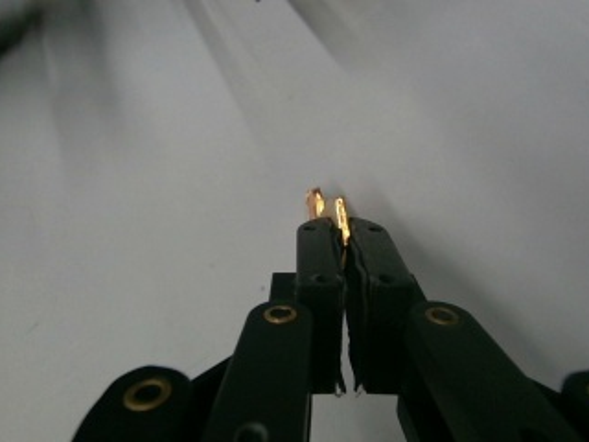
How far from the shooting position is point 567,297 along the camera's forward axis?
9.4cm

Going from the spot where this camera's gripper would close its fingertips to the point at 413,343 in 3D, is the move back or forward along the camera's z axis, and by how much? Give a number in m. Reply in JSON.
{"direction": "back", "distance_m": 0.048}

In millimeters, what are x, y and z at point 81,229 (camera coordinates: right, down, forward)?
(-95, 4, 178)

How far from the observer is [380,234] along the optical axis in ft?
0.29

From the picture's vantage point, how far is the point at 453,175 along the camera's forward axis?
0.380ft

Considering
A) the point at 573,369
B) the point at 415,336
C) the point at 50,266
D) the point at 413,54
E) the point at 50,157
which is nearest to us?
the point at 415,336

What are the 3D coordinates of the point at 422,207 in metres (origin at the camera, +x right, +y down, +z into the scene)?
(0.037, -0.004, 0.117)

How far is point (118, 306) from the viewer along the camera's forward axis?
154 mm

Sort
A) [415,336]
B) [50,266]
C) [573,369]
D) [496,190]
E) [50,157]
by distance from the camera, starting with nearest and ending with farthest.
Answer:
[415,336] → [573,369] → [496,190] → [50,266] → [50,157]

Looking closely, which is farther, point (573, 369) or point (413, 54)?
point (413, 54)

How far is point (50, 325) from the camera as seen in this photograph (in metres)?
0.17

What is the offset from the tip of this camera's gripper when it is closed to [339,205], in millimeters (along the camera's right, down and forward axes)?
(4, -11, 12)

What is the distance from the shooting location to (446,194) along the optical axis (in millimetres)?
115

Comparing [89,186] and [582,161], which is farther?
[89,186]

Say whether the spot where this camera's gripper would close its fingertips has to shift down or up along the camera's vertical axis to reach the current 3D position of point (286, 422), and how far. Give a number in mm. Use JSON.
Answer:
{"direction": "down", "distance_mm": 17}

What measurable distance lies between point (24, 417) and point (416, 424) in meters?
0.16

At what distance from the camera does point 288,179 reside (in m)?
0.14

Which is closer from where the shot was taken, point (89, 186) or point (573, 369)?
point (573, 369)

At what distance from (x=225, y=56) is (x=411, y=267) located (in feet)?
0.41

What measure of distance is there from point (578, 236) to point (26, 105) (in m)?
0.28

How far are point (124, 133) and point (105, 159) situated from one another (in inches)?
0.59

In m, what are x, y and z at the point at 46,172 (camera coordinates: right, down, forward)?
(-0.126, -0.025, 0.204)

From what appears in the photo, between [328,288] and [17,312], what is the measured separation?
16.9 cm

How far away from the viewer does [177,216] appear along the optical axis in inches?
6.17

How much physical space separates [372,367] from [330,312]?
0.043 ft

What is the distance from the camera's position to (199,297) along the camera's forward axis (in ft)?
0.46

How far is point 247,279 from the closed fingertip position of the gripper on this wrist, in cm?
3.5
